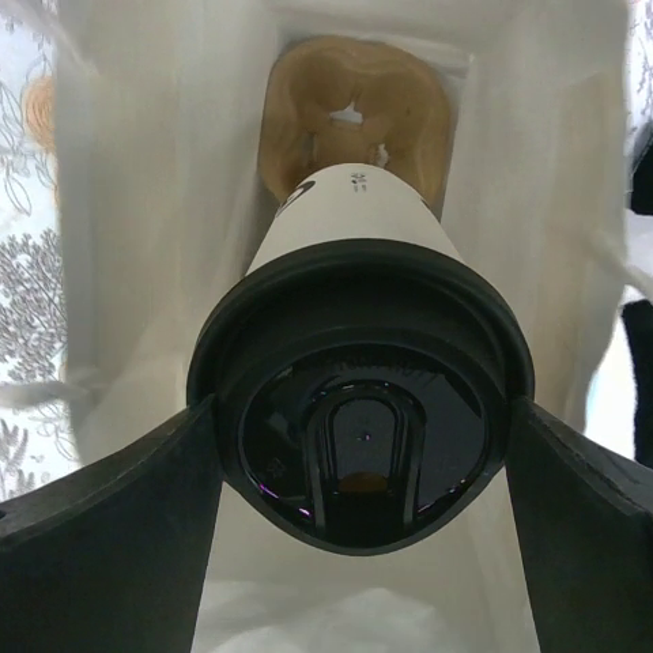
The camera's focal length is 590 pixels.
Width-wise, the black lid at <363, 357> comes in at 7.6 cm.
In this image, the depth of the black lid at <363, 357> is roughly 12.8 cm.
